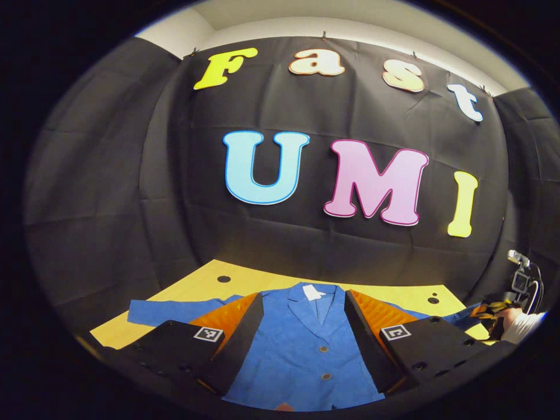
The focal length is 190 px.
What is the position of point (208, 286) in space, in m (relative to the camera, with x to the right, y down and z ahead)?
(-0.267, 0.309, 0.590)

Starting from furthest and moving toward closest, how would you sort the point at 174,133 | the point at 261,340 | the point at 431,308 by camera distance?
the point at 174,133
the point at 431,308
the point at 261,340

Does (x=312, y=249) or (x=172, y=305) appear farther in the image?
(x=312, y=249)

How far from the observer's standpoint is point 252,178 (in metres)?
0.692

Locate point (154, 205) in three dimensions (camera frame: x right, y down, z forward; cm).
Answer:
(-62.6, -3.0, 77.9)

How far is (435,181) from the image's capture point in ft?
1.659

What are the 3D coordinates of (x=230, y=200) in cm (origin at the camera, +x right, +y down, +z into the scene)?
(-20.3, -4.5, 73.7)

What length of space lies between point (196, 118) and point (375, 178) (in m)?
0.825

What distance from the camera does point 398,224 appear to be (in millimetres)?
575

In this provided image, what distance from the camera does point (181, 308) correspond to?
16.58 inches

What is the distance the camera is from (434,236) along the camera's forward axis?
540mm

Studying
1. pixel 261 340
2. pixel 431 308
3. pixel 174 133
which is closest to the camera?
pixel 261 340

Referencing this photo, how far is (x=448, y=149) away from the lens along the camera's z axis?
0.456 m

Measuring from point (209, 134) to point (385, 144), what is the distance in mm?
701

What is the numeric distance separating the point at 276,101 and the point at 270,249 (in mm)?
670

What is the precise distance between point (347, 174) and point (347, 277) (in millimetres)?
459

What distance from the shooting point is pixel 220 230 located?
0.778 metres

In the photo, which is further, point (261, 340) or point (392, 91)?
point (392, 91)

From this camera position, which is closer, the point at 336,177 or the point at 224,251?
the point at 336,177

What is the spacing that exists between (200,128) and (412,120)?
86.8 cm

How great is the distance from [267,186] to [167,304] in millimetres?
577

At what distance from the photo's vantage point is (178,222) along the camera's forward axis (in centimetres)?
83.1

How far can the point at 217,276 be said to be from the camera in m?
0.679
